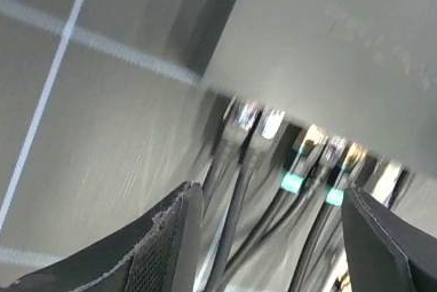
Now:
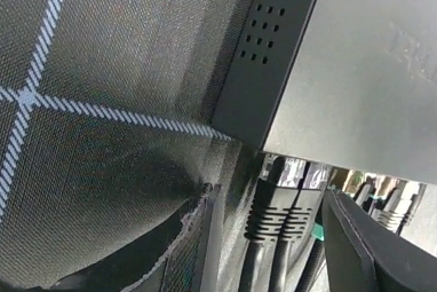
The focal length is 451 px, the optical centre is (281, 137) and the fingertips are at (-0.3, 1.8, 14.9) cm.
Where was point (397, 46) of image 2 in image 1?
[340, 28]
